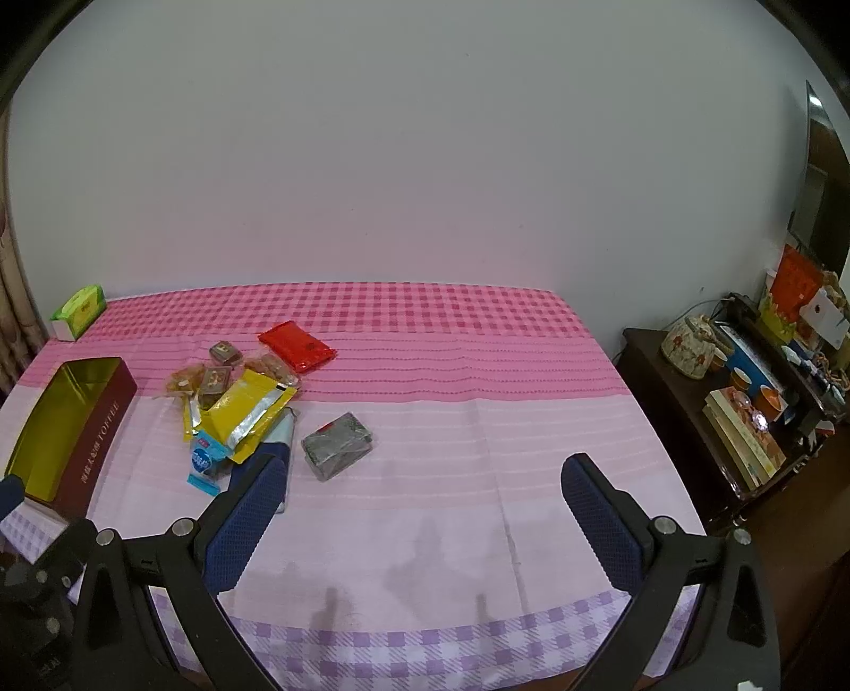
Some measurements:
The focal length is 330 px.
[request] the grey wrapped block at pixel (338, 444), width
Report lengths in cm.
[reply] Close to 4.4 centimetres.
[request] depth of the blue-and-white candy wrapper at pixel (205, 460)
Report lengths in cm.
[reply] Looks like 24.5 centimetres.
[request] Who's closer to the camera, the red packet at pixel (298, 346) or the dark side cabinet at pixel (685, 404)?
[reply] Looks like the red packet.
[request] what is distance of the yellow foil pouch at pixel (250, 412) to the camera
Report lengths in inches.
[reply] It's about 11.3 inches away.
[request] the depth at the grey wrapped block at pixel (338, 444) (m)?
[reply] Roughly 0.283 metres.
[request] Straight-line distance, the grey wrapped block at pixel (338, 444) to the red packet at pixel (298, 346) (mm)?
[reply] roughly 180 millimetres
